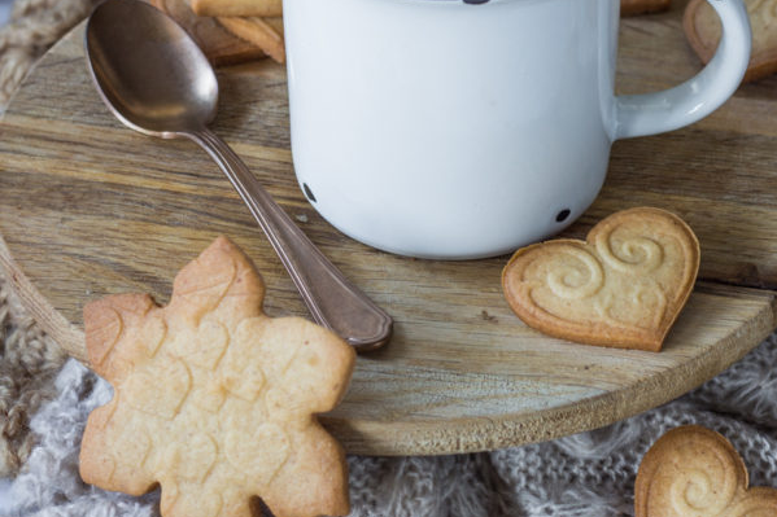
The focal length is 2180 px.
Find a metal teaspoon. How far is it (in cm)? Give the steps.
Location: (186, 106)
Endpoints: (99, 5), (378, 345)
Span in pixels = sqrt((378 - 99)**2 + (345 - 5)**2) = 440 px
True span ~ 11.6 cm
Distance from the camera = focal length * true span / span in pixels = 2180 * 11.6 / 440 = 57.5 cm
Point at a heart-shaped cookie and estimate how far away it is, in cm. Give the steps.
Location: (607, 280)
Endpoints: (507, 302), (698, 261)
Span in pixels = sqrt((698 - 507)**2 + (302 - 261)**2) = 195 px
True span ~ 4.6 cm
Distance from the camera = focal length * true span / span in pixels = 2180 * 4.6 / 195 = 51.4 cm
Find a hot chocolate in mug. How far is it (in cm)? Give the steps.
Location: (472, 57)
Endpoints: (288, 82), (746, 18)
Span in pixels = sqrt((746 - 288)**2 + (82 - 18)**2) = 462 px
True span ~ 10.8 cm
Distance from the camera = focal length * true span / span in pixels = 2180 * 10.8 / 462 = 51.0 cm
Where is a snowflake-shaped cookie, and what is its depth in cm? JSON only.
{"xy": [215, 404], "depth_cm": 48.5}
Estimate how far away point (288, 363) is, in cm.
48.1
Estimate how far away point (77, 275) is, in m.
0.523
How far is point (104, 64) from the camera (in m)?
0.585
